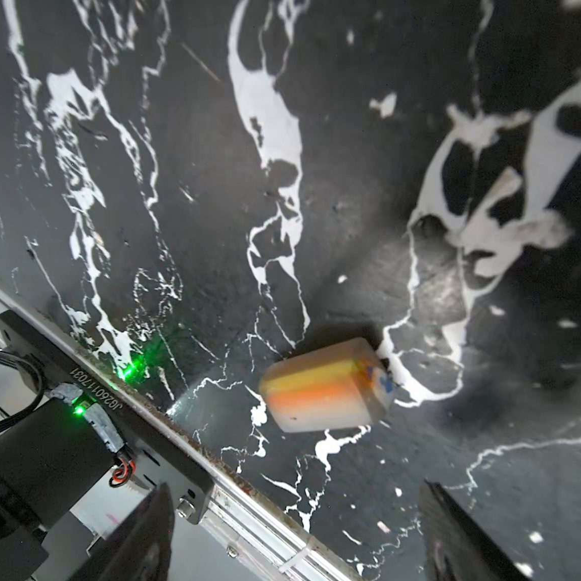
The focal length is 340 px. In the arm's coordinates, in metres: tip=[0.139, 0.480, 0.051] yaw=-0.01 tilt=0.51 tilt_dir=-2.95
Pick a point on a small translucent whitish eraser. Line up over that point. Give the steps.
Small translucent whitish eraser: pixel (328, 388)
Where the gripper would land: (350, 410)
Offset right in the image: about -0.002 m
Offset up in the image: about 0.022 m
Image right, in the arm's axes = (cos(yaw), sin(yaw)) = (cos(-0.01), sin(-0.01)) = (1.000, -0.010)
Image up, in the arm's axes = (-sin(yaw), cos(yaw)) = (0.010, 1.000)
Move = offset right * image right + offset up * image up = -0.002 * (1.000, -0.010) + 0.022 * (0.010, 1.000) = (-0.002, 0.022) m
Target = tip + move = (0.139, 0.480) + (-0.002, 0.022) = (0.137, 0.502) m
Length of the move = sqrt((-0.002)^2 + 0.022^2) = 0.022 m
Lined up to begin with (within 0.02 m)? 0.022 >= 0.02, so no
